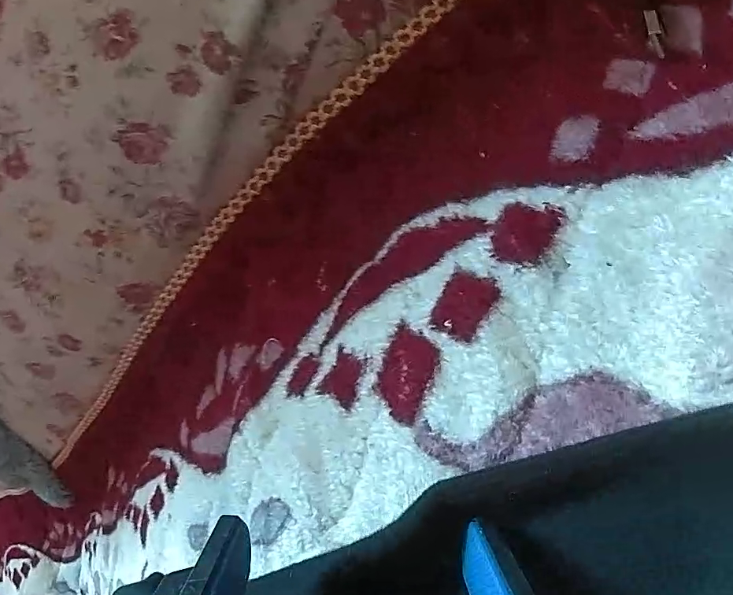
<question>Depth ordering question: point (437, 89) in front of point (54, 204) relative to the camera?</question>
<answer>Yes</answer>
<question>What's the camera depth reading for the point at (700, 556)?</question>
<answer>Approx. 7.3 cm</answer>
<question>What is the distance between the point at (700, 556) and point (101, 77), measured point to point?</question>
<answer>Approx. 29.2 cm</answer>
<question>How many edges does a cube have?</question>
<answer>Twelve edges</answer>
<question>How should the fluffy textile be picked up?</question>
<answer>Pinch a loose edge or fold gently and lift slowly so it doesn't snag.</answer>
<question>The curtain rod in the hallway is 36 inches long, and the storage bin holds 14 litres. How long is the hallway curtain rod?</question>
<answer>The hallway curtain rod is 36 inches long.</answer>
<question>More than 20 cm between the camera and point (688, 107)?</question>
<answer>No</answer>
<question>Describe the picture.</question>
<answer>A fluffy patterned textile with an edging strip lies next to flower-printed cloth, with dark gripper fingers and a large black shape at the bottom.</answer>
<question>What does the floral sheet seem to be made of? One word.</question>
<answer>Fabric</answer>
